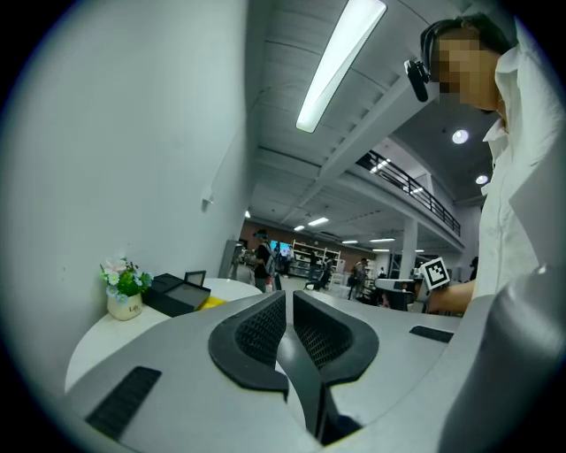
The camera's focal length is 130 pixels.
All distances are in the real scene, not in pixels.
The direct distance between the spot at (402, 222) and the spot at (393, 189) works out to 1.54 m.
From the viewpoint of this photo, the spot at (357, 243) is 4.10 m away.
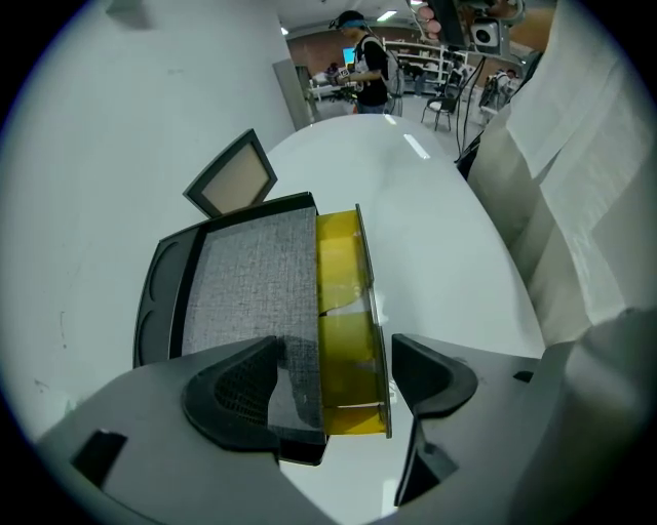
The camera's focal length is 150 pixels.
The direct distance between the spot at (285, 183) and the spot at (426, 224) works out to 0.26 m.
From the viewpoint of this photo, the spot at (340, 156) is 0.29 m away.
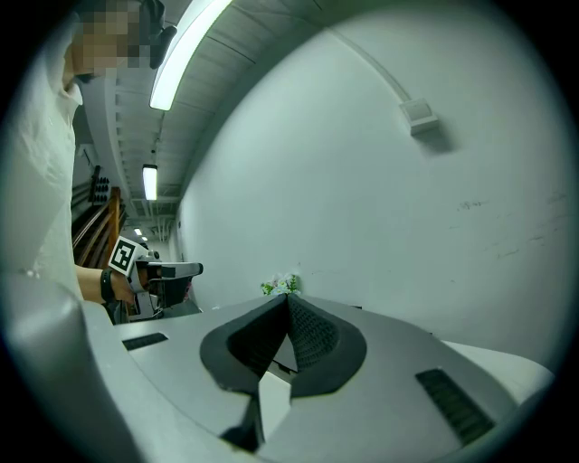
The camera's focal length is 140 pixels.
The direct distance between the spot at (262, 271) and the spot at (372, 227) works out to 0.57 m.
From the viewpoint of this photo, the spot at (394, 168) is 0.31 m away.
